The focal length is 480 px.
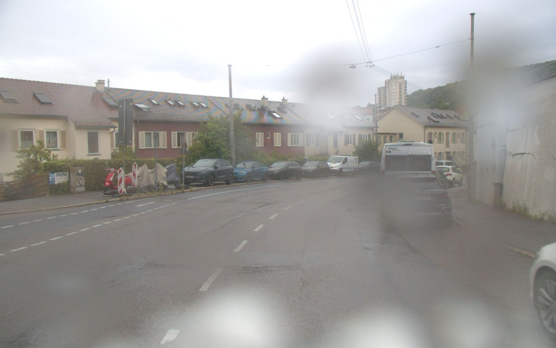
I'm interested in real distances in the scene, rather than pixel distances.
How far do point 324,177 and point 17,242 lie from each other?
120ft

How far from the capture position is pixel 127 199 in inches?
820

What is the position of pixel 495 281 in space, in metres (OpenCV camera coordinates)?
(3.11, 1.46, 6.82)

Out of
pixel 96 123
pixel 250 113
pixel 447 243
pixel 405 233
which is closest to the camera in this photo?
pixel 447 243

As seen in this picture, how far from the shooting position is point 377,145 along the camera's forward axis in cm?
5902

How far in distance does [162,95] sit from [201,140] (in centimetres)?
1105

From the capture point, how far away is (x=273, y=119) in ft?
180

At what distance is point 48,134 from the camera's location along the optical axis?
3591 cm

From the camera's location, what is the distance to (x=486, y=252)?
30.0 feet

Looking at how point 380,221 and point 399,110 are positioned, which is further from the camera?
point 399,110

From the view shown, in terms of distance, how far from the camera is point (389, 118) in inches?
2869

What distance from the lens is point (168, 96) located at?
159 ft

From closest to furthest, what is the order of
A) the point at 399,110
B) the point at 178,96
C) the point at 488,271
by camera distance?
the point at 488,271, the point at 178,96, the point at 399,110

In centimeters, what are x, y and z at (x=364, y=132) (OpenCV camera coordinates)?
(1207, -549, 6647)

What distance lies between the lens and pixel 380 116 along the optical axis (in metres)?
73.5

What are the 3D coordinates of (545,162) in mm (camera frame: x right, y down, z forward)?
(7693, -303, 13649)

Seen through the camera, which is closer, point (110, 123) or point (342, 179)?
point (110, 123)

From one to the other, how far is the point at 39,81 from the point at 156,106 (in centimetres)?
989

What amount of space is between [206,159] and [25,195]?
10665mm

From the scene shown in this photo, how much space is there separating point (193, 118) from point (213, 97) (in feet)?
26.2

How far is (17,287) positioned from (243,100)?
51495mm

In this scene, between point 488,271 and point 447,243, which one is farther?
point 447,243

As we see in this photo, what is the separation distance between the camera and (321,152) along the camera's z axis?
60385 mm
